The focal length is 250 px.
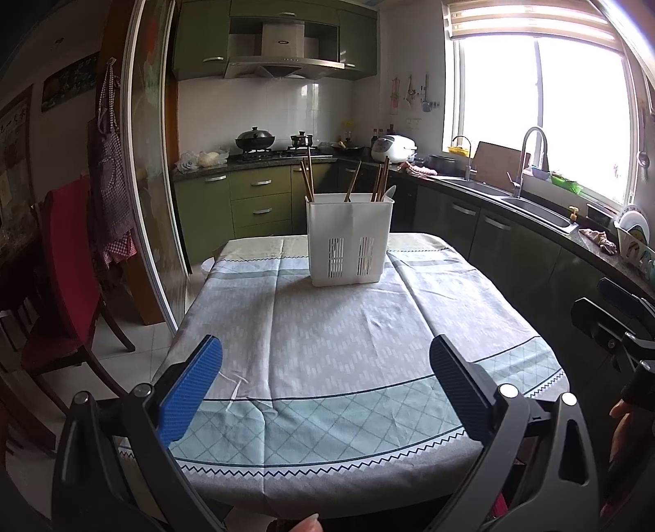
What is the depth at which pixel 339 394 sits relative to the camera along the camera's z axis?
10.55 inches

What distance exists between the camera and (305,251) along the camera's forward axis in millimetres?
583

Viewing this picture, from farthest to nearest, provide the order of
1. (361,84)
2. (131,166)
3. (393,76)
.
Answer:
(361,84) → (393,76) → (131,166)

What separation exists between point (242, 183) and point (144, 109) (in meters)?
0.949

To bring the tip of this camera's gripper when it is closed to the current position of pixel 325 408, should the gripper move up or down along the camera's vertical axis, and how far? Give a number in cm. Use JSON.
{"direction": "down", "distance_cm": 12.2}

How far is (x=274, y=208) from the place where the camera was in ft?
6.162

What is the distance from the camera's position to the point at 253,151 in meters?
1.852

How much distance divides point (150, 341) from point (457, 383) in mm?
1583

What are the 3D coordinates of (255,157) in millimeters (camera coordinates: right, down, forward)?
(-551, -873, 1803)

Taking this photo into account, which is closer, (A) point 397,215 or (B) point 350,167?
(A) point 397,215

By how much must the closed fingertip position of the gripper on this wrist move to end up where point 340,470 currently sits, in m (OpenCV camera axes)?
(0.015, 0.158, 0.052)

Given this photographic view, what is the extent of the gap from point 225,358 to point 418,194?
1.229m

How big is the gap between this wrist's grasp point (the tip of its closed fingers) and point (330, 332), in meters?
0.235

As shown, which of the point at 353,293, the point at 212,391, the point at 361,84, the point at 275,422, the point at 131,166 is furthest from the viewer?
the point at 361,84

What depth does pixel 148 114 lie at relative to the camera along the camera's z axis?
86.0 cm

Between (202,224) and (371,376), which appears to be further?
(202,224)

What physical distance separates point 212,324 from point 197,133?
82.58 inches

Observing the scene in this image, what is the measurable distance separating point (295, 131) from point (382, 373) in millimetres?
2355

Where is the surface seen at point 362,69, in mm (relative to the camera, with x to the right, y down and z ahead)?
(323, -1758, 1699)

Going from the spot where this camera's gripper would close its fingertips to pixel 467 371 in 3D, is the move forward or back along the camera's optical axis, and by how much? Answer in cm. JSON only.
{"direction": "back", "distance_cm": 5.3}

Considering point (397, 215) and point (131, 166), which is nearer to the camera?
point (131, 166)

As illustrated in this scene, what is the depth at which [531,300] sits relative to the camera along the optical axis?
74.4cm

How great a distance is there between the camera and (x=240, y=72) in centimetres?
153.2

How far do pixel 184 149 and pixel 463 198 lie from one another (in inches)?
83.81

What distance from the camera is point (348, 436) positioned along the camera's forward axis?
21.9cm

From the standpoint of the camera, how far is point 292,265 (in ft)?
1.727

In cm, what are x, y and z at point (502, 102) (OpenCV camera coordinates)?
(117.8, -110.4, 108.4)
